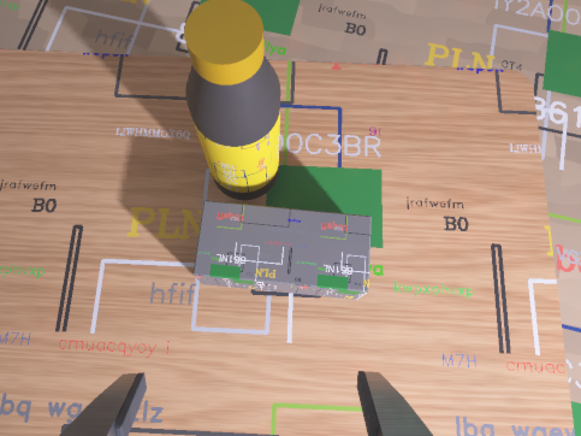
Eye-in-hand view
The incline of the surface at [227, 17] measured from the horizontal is 0 degrees.
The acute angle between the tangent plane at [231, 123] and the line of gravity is 19 degrees.
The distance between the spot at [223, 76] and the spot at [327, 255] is 11 cm.
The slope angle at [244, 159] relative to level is 90 degrees.
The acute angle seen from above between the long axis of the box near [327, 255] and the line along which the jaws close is 6 degrees.
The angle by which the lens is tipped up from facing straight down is 17 degrees.
